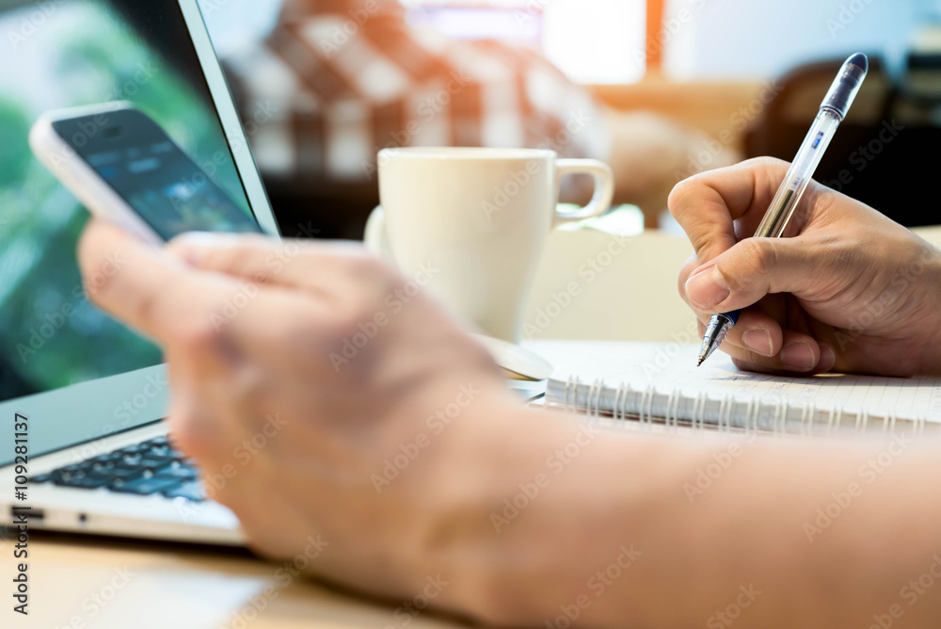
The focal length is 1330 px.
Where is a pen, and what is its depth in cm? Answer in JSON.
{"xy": [799, 177], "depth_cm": 58.3}
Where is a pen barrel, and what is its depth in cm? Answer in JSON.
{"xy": [799, 175], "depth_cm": 58.3}
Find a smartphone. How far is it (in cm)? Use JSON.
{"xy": [133, 172], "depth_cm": 42.7}
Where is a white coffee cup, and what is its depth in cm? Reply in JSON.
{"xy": [476, 223], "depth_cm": 61.3}
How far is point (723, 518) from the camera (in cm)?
34.9
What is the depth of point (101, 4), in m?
0.506
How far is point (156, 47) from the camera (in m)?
0.541
